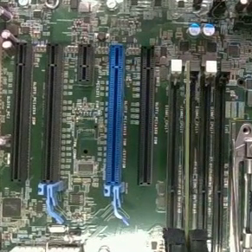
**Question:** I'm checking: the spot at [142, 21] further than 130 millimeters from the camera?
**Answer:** yes

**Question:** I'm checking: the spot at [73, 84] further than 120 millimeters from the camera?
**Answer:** yes

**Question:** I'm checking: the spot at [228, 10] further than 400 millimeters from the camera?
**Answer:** no

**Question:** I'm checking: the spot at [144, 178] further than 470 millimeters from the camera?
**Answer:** no

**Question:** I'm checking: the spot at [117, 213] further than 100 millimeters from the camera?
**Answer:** yes

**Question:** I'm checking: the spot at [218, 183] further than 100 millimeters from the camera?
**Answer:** yes

